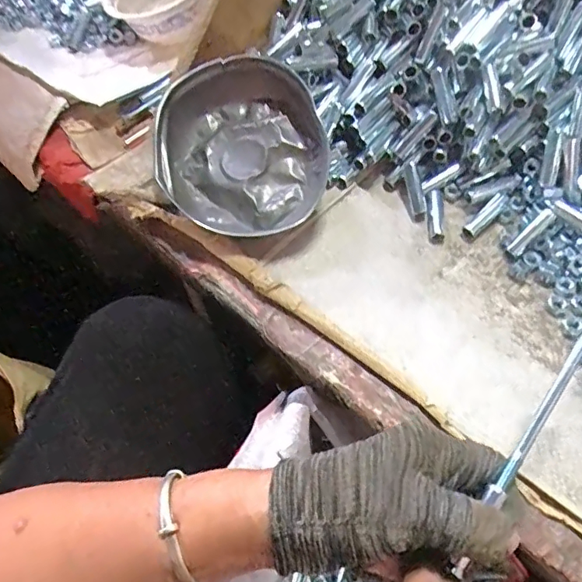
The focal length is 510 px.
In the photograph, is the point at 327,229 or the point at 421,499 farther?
the point at 327,229

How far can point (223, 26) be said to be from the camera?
422 millimetres

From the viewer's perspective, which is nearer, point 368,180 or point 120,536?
point 120,536

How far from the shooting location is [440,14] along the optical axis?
39.9 centimetres

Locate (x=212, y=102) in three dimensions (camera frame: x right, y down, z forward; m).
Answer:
(-0.065, -0.157, 0.427)

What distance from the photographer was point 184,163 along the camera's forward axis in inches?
17.06

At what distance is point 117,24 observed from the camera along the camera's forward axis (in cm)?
52.8

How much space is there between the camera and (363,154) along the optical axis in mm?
418

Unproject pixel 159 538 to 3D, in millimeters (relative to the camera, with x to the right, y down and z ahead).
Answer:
(-67, 126, 262)

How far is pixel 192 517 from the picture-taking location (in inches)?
10.34

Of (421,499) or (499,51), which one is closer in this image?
(421,499)

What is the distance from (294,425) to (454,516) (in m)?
0.146

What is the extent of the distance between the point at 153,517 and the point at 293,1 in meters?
0.417

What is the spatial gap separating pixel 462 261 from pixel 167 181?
0.236m

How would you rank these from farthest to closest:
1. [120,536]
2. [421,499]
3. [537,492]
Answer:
[537,492] → [120,536] → [421,499]

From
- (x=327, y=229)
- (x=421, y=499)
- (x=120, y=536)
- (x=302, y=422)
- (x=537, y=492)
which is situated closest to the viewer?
(x=421, y=499)

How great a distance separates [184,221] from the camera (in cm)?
39.8

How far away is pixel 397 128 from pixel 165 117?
7.51 inches

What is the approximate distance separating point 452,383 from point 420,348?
0.031 m

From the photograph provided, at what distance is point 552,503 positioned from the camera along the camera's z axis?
0.303m

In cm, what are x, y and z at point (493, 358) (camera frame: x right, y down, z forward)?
(13.7, 4.6, 34.7)

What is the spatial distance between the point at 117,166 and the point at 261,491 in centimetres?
29.9

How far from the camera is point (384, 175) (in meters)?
0.433
